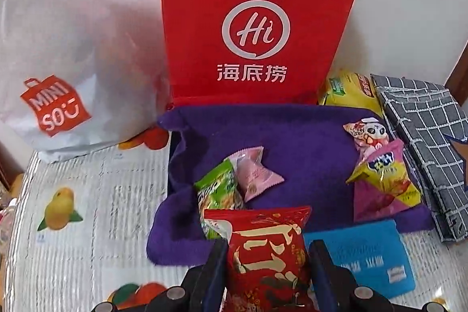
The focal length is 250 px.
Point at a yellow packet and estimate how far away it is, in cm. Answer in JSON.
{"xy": [351, 90], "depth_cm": 40.5}
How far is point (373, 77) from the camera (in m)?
0.42
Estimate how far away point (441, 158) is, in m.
0.38
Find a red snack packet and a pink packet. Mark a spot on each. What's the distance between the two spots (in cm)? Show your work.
Red snack packet: pixel (269, 304), depth ≈ 9.4 cm
Pink packet: pixel (255, 179), depth ≈ 29.4 cm
Gap in the image plane ≈ 5.8 cm
Depth gap = 29.4 − 9.4 = 20.0 cm
Distance = √(gap in the image plane² + depth gap²) = √(5.8² + 20.0²) = 20.8 cm
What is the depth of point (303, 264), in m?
0.10
